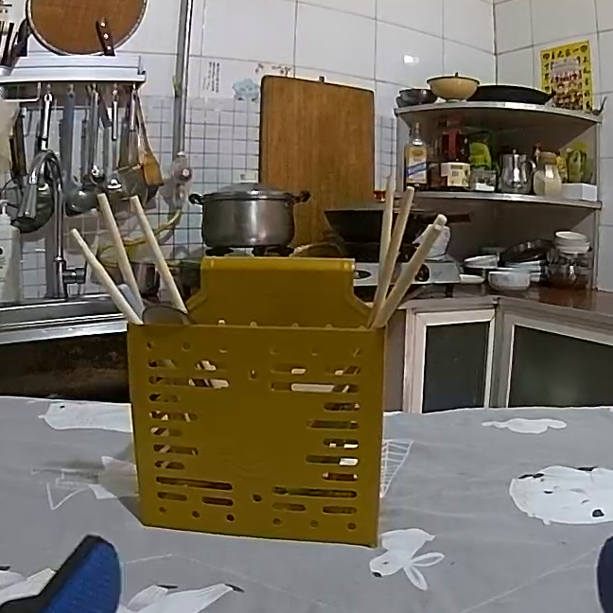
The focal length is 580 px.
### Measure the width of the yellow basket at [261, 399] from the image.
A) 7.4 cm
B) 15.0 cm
B

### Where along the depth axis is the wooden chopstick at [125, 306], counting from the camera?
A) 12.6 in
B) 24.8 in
A

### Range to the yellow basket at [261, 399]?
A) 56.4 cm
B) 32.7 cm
B

